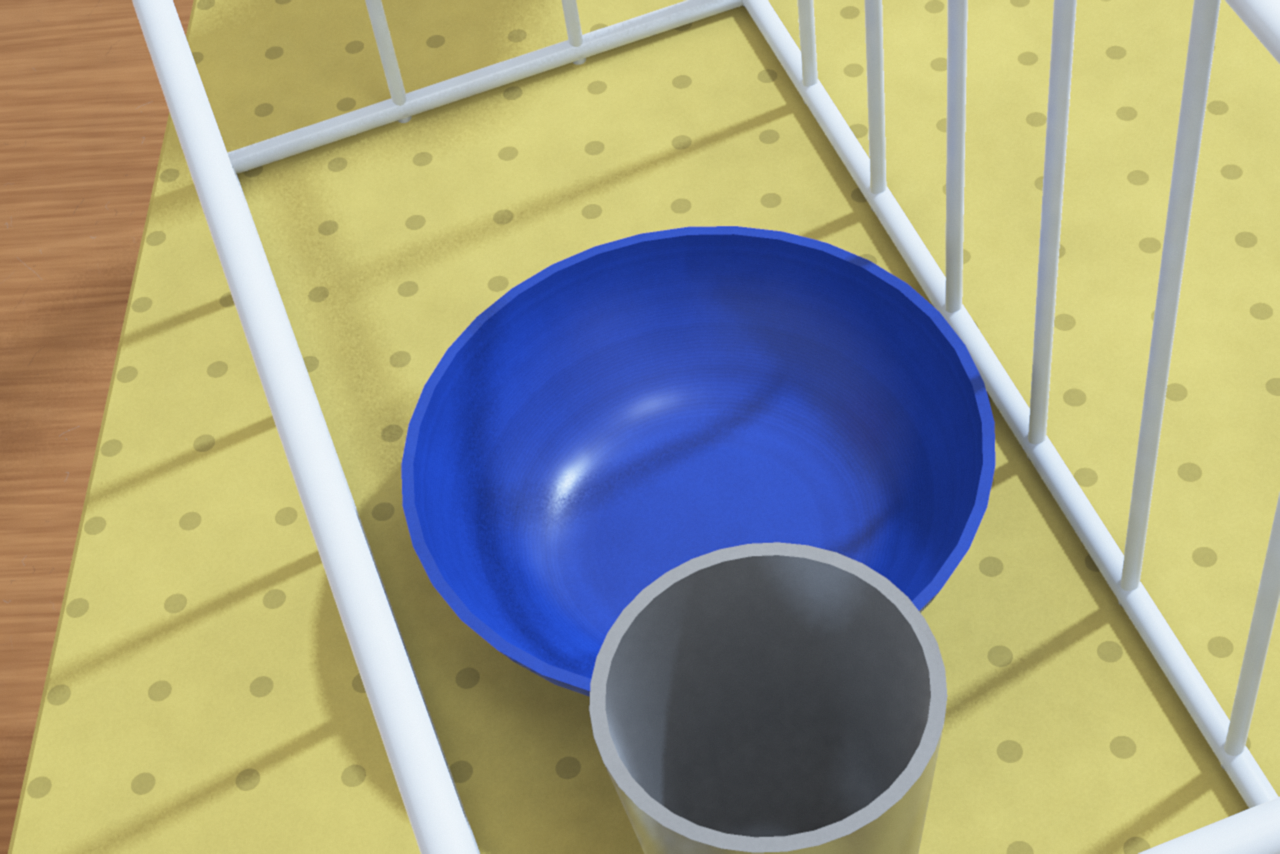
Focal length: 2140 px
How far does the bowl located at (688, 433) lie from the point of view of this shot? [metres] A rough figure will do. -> 0.58 m
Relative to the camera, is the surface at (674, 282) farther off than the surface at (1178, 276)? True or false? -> True
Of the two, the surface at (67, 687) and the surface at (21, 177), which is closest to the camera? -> The surface at (67, 687)
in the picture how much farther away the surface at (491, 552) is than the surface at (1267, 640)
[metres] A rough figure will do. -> 0.09 m
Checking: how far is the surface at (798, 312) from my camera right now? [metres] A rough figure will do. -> 0.57 m
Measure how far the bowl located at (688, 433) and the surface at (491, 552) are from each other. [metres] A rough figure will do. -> 0.07 m
